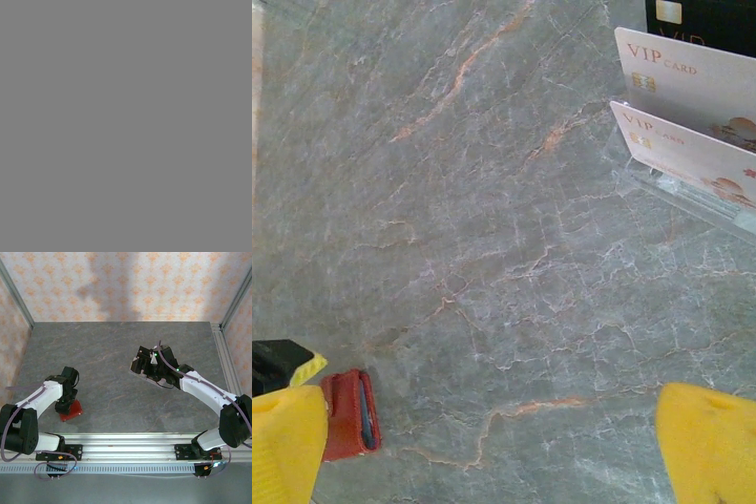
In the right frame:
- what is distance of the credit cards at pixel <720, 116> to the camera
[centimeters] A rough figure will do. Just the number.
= 17
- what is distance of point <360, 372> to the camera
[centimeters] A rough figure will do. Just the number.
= 40
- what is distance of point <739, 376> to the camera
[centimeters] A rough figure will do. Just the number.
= 20
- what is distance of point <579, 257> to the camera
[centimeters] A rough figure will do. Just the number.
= 26
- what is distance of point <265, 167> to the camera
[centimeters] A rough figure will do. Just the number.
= 59
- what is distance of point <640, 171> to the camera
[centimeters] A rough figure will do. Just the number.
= 23
